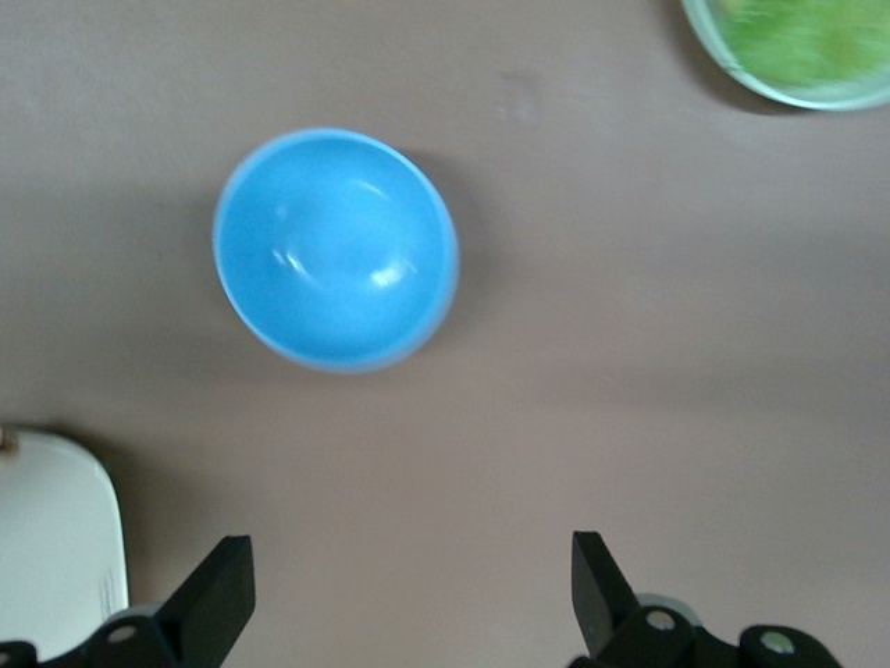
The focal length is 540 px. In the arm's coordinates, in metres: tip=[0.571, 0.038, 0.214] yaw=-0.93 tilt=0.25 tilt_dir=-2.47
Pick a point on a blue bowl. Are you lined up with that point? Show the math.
Blue bowl: pixel (335, 242)
Where the gripper would land: (431, 324)
Error right in the image ≈ -0.060 m
Error up in the image ≈ 0.058 m
Image right, in the arm's axes = (cos(yaw), sin(yaw)) = (cos(-0.93), sin(-0.93)) = (0.598, -0.802)
Image up, in the arm's axes = (-sin(yaw), cos(yaw)) = (0.802, 0.598)
Move = error right * image right + error up * image up = -0.060 * (0.598, -0.802) + 0.058 * (0.802, 0.598) = (0.011, 0.083) m
New position = tip + move = (0.571, 0.038) + (0.011, 0.083) = (0.582, 0.121) m
Length of the move = sqrt(0.011^2 + 0.083^2) = 0.084 m
Lined up (within 0.02 m)? 0.084 >= 0.02, so no
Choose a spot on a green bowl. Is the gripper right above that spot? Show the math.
Green bowl: pixel (864, 91)
Where the gripper would land: (431, 324)
Error right in the image ≈ 0.252 m
Error up in the image ≈ 0.142 m
Image right, in the arm's axes = (cos(yaw), sin(yaw)) = (cos(-0.93), sin(-0.93)) = (0.598, -0.802)
Image up, in the arm's axes = (-sin(yaw), cos(yaw)) = (0.802, 0.598)
Move = error right * image right + error up * image up = 0.252 * (0.598, -0.802) + 0.142 * (0.802, 0.598) = (0.265, -0.117) m
New position = tip + move = (0.571, 0.038) + (0.265, -0.117) = (0.836, -0.079) m
Length of the move = sqrt(0.265^2 + (-0.117)^2) = 0.290 m
Lined up (within 0.02 m)? 0.290 >= 0.02, so no
